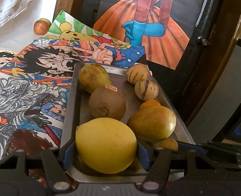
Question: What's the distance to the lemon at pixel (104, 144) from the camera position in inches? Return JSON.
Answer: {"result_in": 4.7}

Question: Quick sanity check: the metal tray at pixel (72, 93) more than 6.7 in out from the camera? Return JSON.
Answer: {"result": true}

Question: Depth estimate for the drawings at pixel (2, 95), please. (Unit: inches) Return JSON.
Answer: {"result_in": 7.1}

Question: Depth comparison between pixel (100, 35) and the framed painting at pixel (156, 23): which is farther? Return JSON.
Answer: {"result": "framed painting at pixel (156, 23)"}

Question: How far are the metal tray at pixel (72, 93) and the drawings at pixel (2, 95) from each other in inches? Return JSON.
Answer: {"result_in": 4.6}

